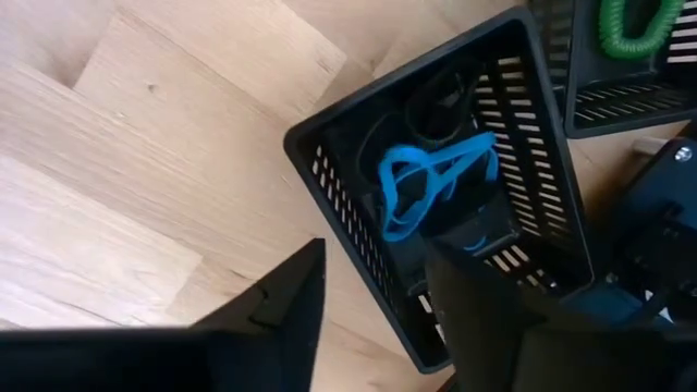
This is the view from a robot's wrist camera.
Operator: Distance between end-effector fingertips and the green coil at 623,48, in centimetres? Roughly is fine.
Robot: ~19 centimetres
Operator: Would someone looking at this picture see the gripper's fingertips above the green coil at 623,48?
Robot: no
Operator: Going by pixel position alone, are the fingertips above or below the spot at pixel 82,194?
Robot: below
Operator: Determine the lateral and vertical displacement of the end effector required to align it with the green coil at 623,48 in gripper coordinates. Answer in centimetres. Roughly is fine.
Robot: right 14 centimetres, then up 6 centimetres
